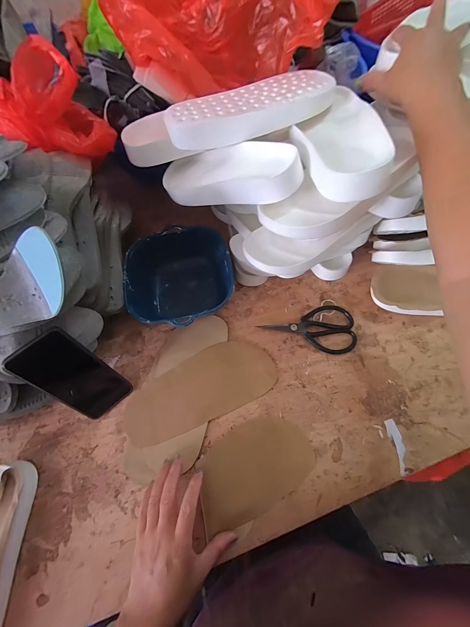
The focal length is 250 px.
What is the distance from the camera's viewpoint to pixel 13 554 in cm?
33.6

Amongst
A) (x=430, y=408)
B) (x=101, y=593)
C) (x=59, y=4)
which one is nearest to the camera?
(x=101, y=593)

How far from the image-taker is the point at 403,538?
33.47 inches

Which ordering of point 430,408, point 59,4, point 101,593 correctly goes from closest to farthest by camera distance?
1. point 101,593
2. point 430,408
3. point 59,4

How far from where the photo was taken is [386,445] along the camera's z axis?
372mm

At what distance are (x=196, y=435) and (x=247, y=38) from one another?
24.16 inches

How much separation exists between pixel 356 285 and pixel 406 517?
0.923 metres

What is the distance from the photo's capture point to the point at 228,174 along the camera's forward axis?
353 mm

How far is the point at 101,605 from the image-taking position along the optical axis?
0.315m

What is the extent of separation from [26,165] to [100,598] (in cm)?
58.6

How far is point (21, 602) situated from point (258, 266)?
557 millimetres

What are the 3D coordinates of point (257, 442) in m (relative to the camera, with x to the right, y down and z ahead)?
(0.036, 0.201, 0.385)

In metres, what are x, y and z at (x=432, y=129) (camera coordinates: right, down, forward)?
(0.215, -0.200, 0.268)

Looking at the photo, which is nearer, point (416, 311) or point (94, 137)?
point (94, 137)

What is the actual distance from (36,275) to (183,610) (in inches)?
16.31

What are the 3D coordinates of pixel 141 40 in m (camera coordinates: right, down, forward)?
(-0.131, -0.384, 0.346)

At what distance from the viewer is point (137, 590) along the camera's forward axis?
0.281 m

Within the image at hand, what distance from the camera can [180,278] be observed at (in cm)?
51.0

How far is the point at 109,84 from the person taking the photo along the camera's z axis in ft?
1.314

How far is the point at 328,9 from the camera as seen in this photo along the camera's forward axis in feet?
1.035

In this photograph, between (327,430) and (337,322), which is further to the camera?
(337,322)

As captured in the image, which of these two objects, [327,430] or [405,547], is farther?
[405,547]

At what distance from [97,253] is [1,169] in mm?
144
